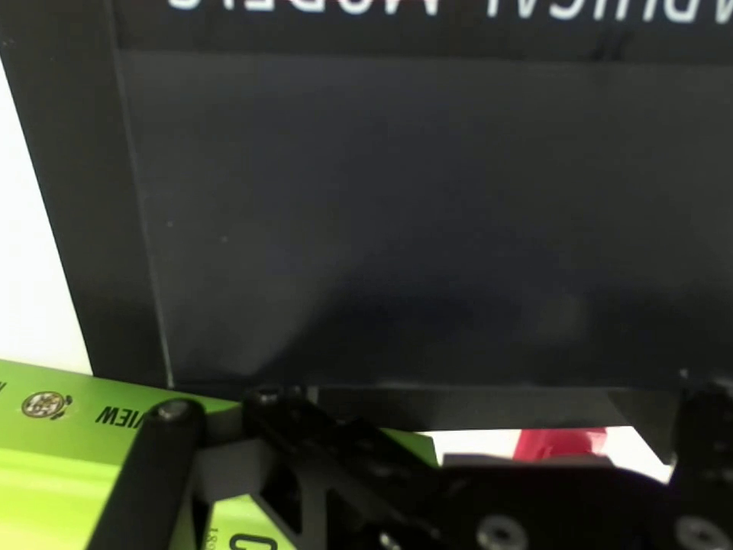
| the spot at pixel 97,333 z distance from camera (centimeters) | 20.4 |
| the spot at pixel 72,354 z distance from camera (centimeters) | 21.0 |
| the spot at pixel 42,484 z distance from camera (centimeters) | 17.9 |
